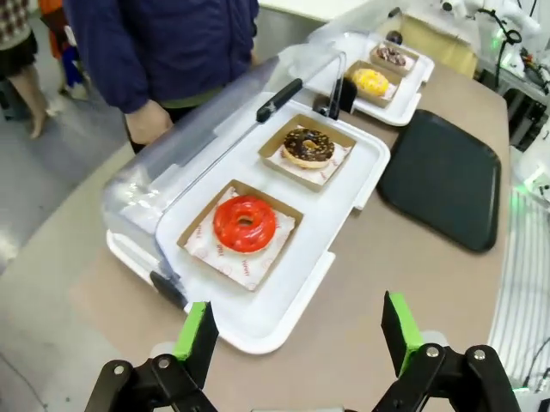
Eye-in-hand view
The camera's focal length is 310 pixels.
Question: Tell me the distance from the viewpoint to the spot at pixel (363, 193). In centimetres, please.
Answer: 50.2 cm

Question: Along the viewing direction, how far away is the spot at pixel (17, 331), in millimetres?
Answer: 1035 mm

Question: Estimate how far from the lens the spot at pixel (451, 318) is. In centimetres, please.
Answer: 40.9 cm

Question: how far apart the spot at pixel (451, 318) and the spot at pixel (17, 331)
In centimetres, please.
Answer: 167.8 cm

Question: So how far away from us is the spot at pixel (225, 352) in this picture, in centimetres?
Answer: 37.2 cm

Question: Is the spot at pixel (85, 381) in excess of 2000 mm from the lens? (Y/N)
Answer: N

